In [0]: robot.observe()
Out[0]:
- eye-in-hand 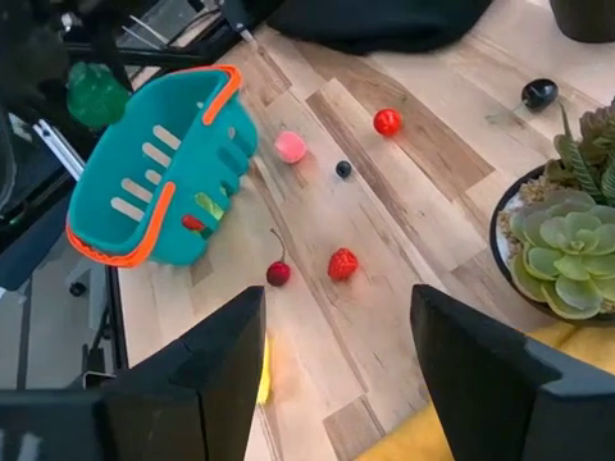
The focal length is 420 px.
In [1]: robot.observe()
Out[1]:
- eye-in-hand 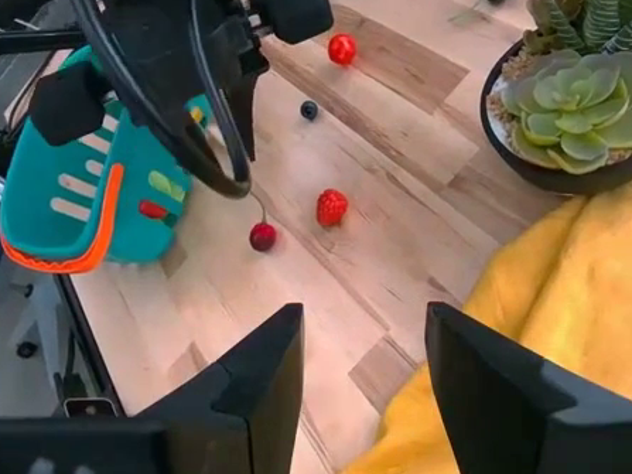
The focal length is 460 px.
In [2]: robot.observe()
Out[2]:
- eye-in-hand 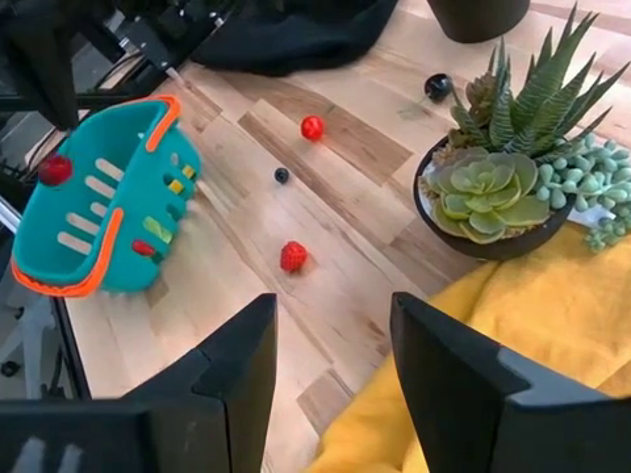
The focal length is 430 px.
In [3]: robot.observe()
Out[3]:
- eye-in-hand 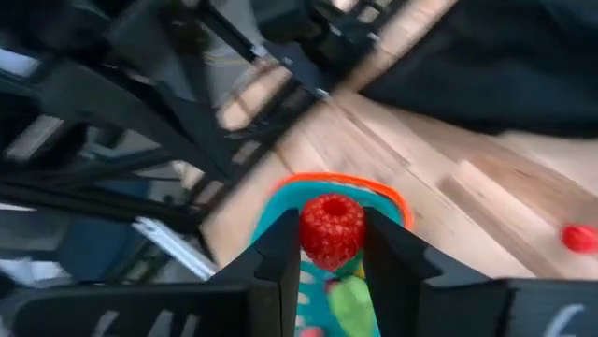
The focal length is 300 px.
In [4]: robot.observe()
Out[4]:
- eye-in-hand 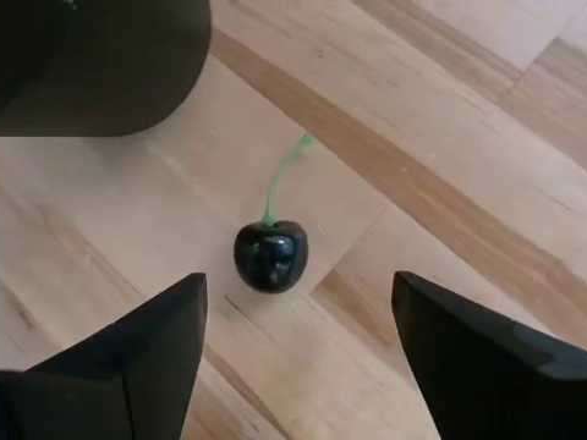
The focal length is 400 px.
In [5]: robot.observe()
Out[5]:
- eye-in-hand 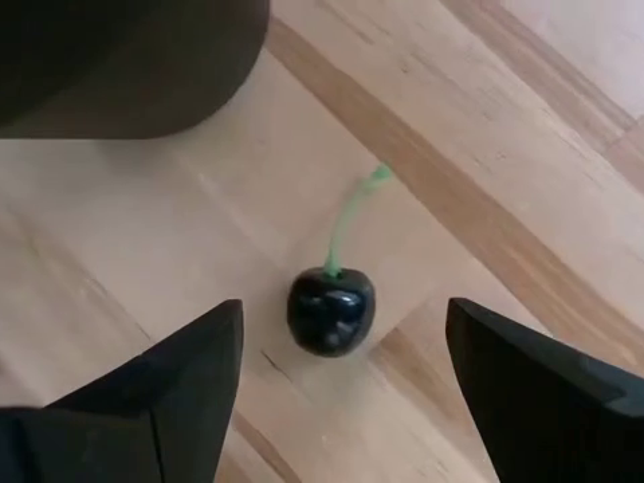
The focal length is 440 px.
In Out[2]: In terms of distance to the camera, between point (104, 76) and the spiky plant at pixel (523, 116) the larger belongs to point (104, 76).
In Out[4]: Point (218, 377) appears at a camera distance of 5.9 inches.
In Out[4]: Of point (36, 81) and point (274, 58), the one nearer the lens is point (36, 81).
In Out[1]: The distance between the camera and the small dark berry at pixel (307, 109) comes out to 15.9 inches.
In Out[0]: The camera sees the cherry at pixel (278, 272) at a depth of 14.9 inches.
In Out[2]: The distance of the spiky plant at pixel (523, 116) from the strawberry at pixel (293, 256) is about 8.3 inches.
